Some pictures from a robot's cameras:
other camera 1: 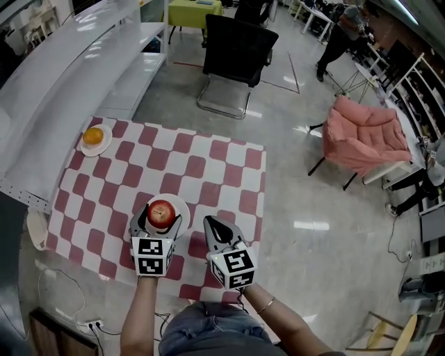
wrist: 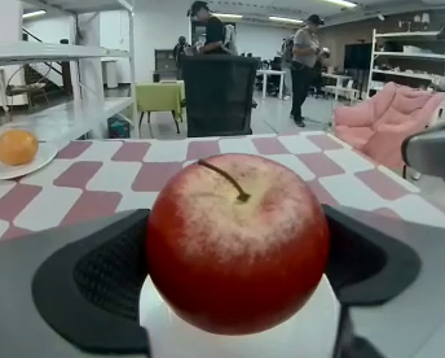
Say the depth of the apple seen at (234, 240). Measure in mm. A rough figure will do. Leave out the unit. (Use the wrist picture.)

58

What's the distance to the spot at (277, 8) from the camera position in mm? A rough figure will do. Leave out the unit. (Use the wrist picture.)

3844

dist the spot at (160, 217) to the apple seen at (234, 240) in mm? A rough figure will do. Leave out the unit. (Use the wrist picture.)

28

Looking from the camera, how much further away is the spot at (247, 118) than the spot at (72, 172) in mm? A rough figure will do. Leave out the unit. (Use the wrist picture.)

1033

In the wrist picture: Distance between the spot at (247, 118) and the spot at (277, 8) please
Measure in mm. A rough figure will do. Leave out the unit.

5027

